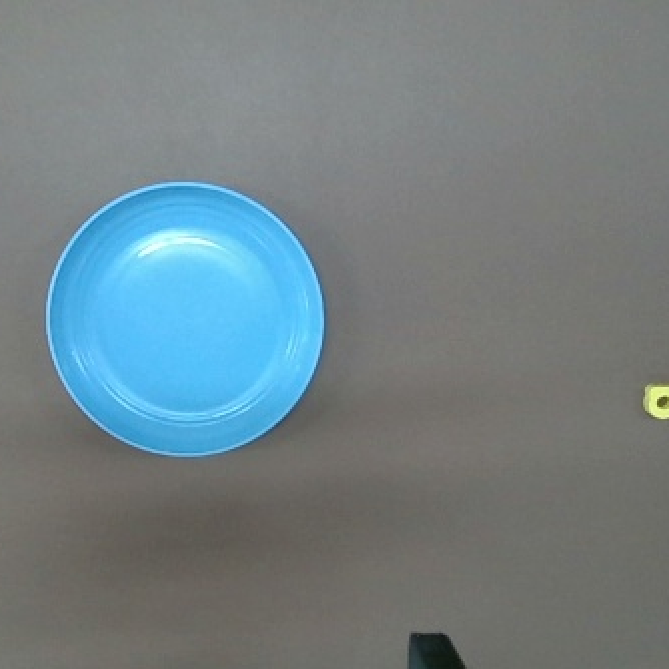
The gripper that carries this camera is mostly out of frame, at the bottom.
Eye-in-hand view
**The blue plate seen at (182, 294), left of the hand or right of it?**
Left

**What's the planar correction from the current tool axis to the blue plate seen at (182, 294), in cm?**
Left: 2.6cm / up: 7.3cm

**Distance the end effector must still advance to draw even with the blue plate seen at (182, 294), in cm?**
41.1cm

